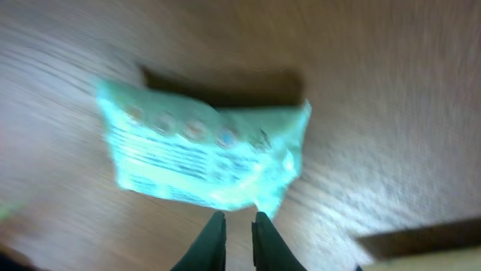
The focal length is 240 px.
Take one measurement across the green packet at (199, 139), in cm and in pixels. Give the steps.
Physical span: about 6.2 cm
Edges: (194, 204), (203, 103)
Span in the image = sqrt((203 - 194)^2 + (204 - 103)^2) = 101 px
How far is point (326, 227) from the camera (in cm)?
17.4
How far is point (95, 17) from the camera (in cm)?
14.7
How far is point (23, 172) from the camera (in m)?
0.24
